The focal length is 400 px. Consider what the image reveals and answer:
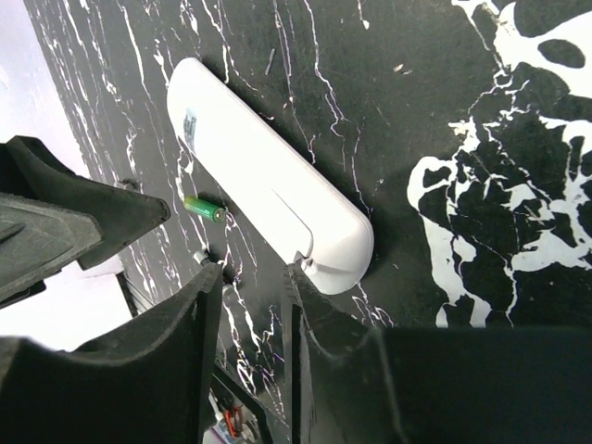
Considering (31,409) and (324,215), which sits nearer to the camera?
(31,409)

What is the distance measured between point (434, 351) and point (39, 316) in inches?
27.51

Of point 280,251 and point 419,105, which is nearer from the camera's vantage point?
point 419,105

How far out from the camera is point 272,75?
17.1 cm

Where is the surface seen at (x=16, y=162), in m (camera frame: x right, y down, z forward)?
(-0.179, -0.038, 0.245)

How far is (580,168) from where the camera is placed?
9.8 cm

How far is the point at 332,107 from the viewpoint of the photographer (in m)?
0.151

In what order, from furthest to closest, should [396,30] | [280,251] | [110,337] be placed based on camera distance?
[280,251], [396,30], [110,337]

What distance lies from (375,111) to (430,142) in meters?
0.022

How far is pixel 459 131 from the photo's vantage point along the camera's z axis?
0.384ft

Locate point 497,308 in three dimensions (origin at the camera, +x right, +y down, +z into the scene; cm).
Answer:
(6.2, 2.7, 12.8)

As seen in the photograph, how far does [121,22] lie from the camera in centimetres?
27.5

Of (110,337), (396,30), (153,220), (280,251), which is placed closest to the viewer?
(110,337)

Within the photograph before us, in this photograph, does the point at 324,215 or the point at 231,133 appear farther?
the point at 231,133

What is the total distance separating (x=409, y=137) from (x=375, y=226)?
39 millimetres

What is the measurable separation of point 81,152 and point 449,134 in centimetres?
57.7

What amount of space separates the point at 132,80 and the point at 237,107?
16.0 cm

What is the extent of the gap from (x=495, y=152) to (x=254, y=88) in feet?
0.366

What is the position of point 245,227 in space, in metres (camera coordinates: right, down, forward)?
(-0.031, 0.003, 0.241)

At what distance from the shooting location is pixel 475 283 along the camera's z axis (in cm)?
13.1

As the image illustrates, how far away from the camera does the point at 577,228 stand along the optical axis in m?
0.103

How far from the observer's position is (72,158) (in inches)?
22.72

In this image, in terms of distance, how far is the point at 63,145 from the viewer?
567 mm
